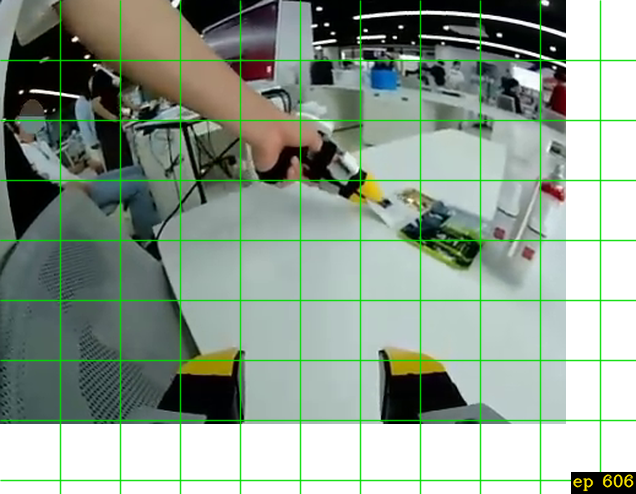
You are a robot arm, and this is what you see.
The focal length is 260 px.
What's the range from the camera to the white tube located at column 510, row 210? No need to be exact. 21cm
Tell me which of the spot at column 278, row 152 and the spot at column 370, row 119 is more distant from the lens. the spot at column 370, row 119
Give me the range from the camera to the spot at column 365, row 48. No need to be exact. 437cm
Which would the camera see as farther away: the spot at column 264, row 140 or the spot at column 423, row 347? the spot at column 264, row 140
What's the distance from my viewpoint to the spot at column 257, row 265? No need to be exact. 32cm
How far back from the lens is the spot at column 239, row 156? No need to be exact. 213cm
